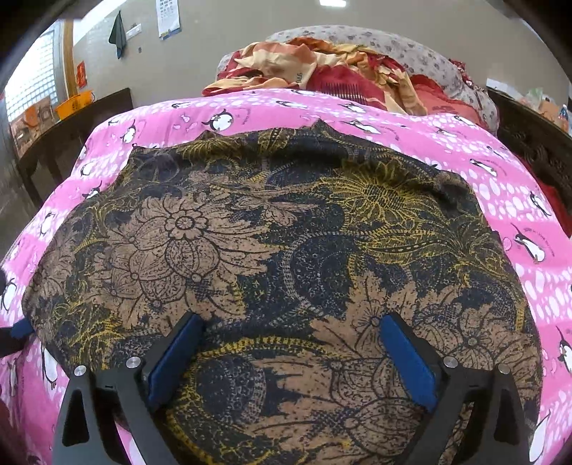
From where the picture was taken, the surface at (303, 345) is about 96 millimeters away.
The scene depth at the surface at (158, 280) is 116 millimeters.
Along the optical axis, the surface at (265, 70) lies beyond the surface at (370, 138) by 279 millimeters.
